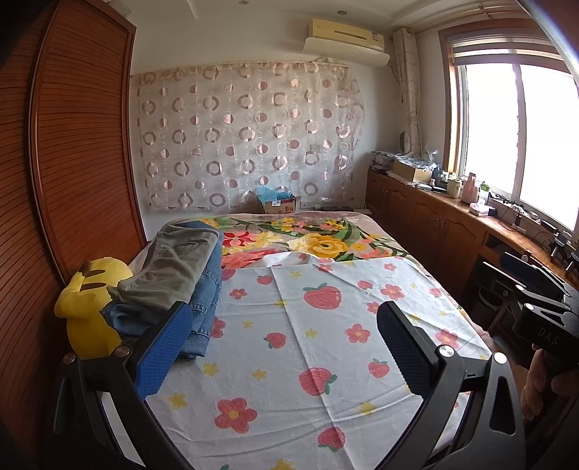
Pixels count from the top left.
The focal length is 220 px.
straight-line distance the floral blanket at (326, 242) to the white strawberry-print cloth at (307, 344): 3.1 ft.
range the point at (319, 406) to the point at (377, 395): 0.3 ft.
the floral blanket at (326, 242) compared to the white strawberry-print cloth at (307, 344), nearer: The white strawberry-print cloth.
the point at (173, 299) or the point at (411, 244) farther away: The point at (411, 244).
the point at (315, 198) depth from viewpoint: 7.4 ft.
